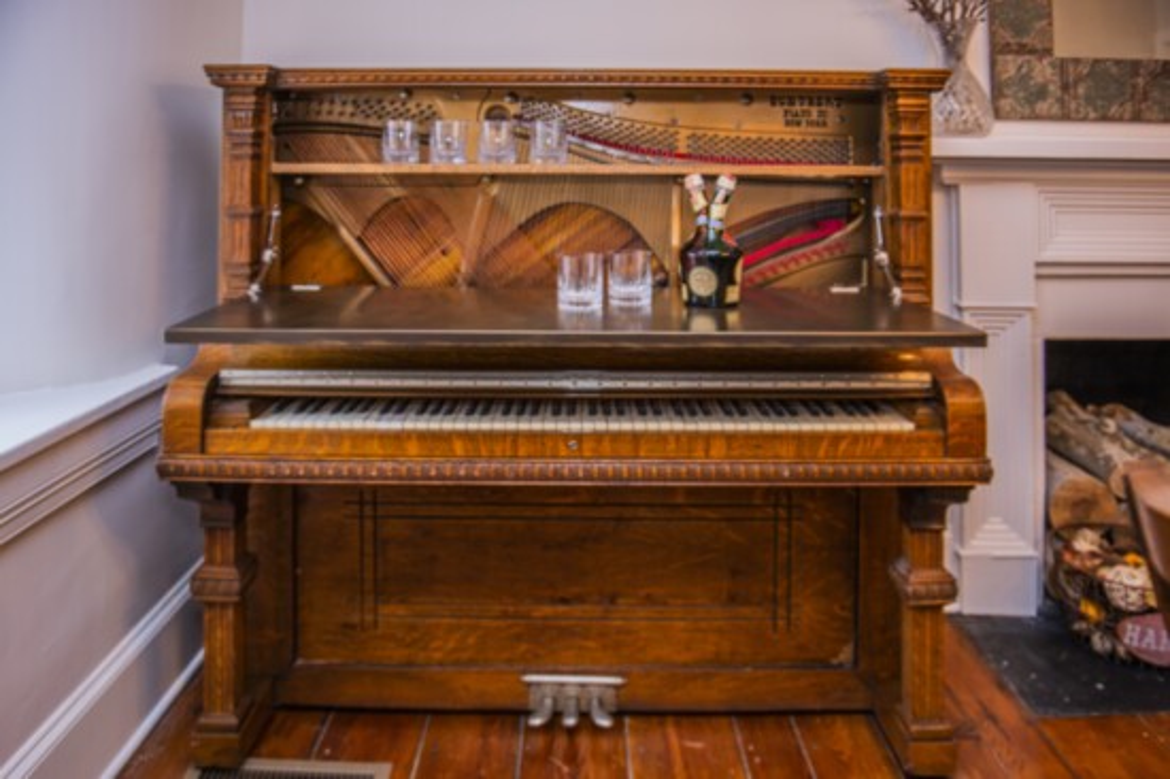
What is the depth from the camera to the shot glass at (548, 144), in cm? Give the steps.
Opposite edges: (548, 120), (548, 164)
True size across the view ≈ 10.5 cm
Apparent size = 164 − 120 = 44 px
Focal length ≈ 1060 px
Distance from the camera = focal length × true size ÷ apparent size = 1060 × 10.5 ÷ 44 = 253.0 cm
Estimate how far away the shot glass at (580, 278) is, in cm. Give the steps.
Opposite edges: (581, 252), (581, 312)
True size across the view ≈ 12.9 cm
Apparent size = 312 − 252 = 60 px
Distance from the camera = focal length × true size ÷ apparent size = 1060 × 12.9 ÷ 60 = 227.9 cm
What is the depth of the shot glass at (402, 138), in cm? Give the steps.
Opposite edges: (400, 119), (400, 163)
True size across the view ≈ 10.7 cm
Apparent size = 163 − 119 = 44 px
Distance from the camera = focal length × true size ÷ apparent size = 1060 × 10.7 ÷ 44 = 257.8 cm
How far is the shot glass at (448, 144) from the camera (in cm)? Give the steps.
Opposite edges: (448, 119), (448, 164)
True size across the view ≈ 10.6 cm
Apparent size = 164 − 119 = 45 px
Distance from the camera = focal length × true size ÷ apparent size = 1060 × 10.6 ÷ 45 = 249.7 cm
